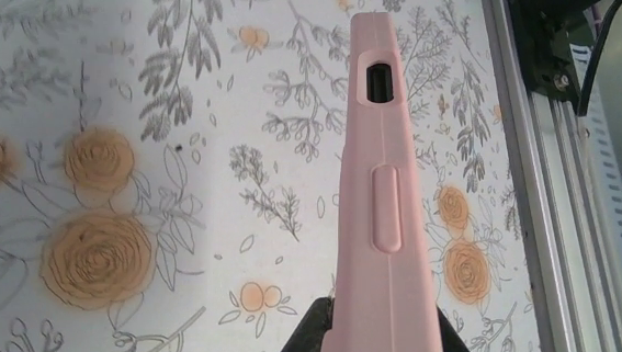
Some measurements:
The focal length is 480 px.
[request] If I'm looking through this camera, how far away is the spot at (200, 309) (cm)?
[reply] approx. 21.1 cm
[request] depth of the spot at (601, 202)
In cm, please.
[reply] approx. 38.0 cm
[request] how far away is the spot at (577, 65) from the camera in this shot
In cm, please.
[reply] approx. 43.2 cm
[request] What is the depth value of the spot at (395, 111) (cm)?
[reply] approx. 8.9 cm
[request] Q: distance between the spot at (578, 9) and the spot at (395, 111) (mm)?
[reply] approx. 385 mm
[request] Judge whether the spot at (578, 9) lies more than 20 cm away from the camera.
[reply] yes
